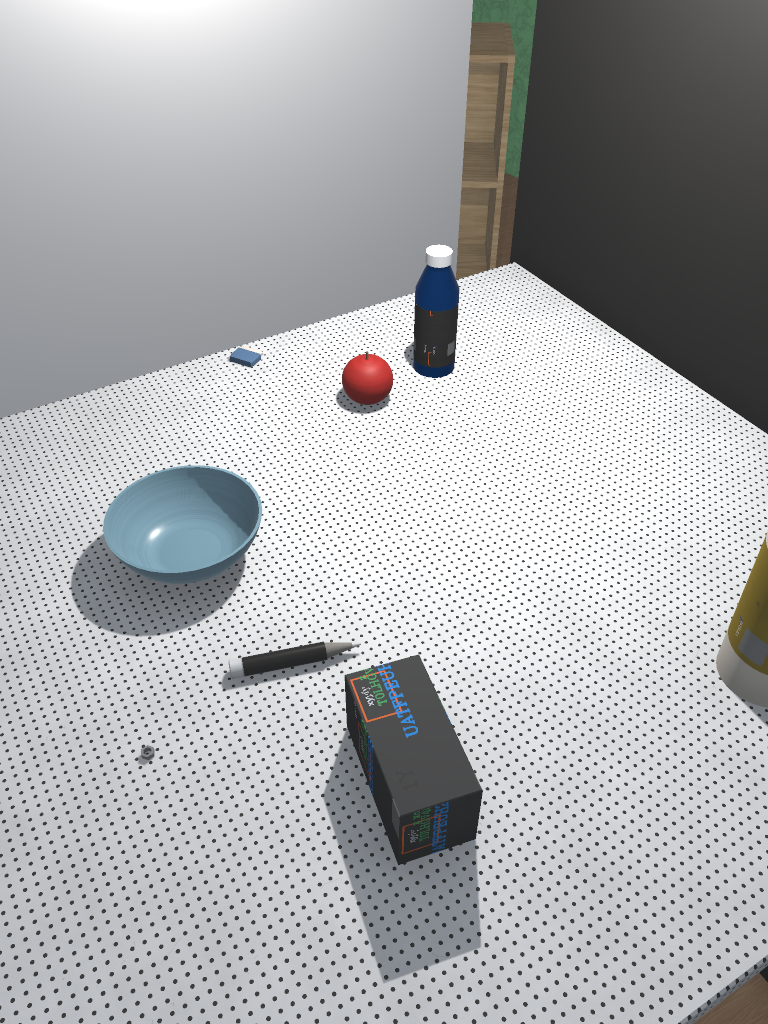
Depth to the spot at (382, 790), please.
Approx. 64.4 centimetres
Find the distance between the marker near (286, 658) and the camera.
Approx. 77.1 centimetres
What is the distance between the camera and the spot at (361, 712)?
Approx. 66.4 centimetres
Roughly how far is the plug near (246, 356) from the bottle near (436, 315) in the actual scene?
Approx. 24.8 centimetres
